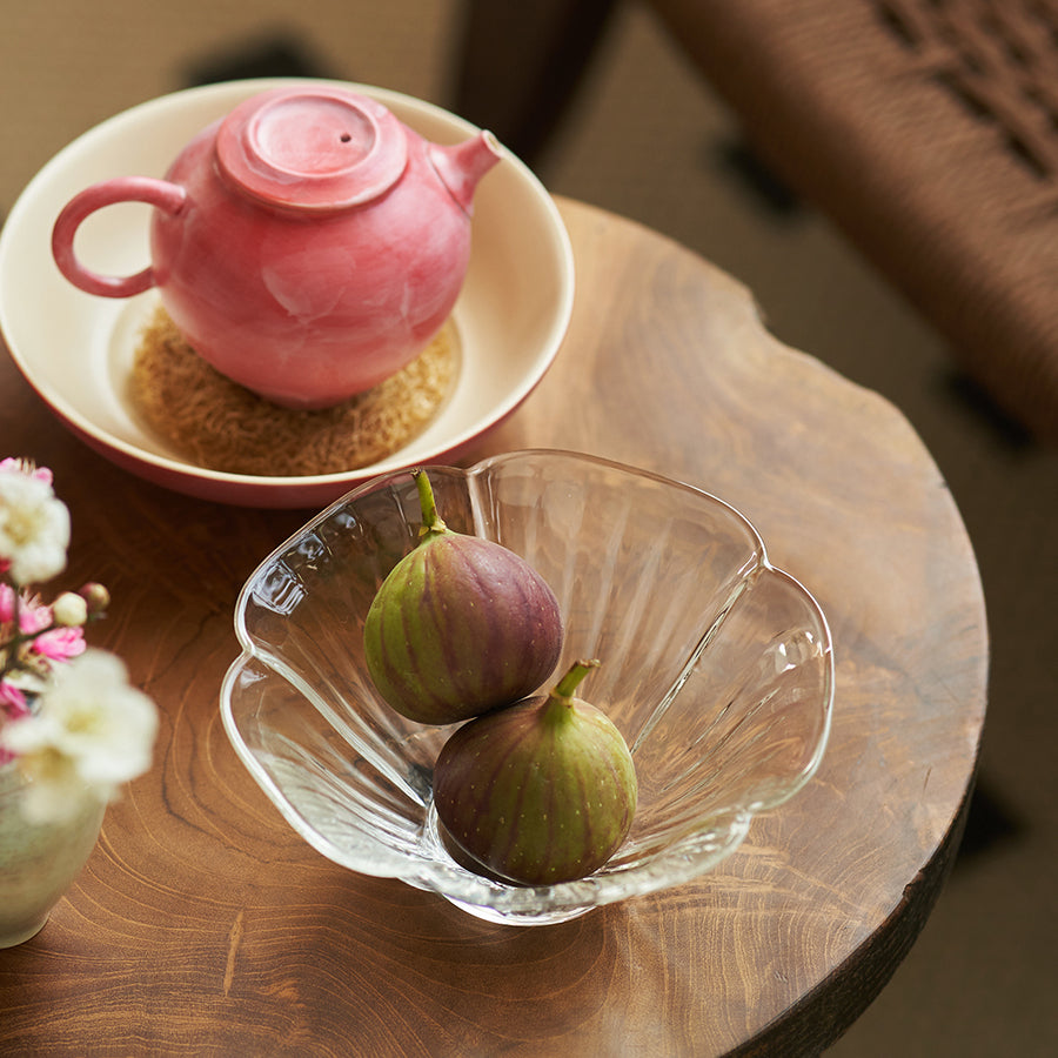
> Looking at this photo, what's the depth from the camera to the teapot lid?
About 56.0 cm
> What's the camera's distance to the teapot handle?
About 56.4 cm
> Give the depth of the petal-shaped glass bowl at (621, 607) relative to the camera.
About 55.2 cm
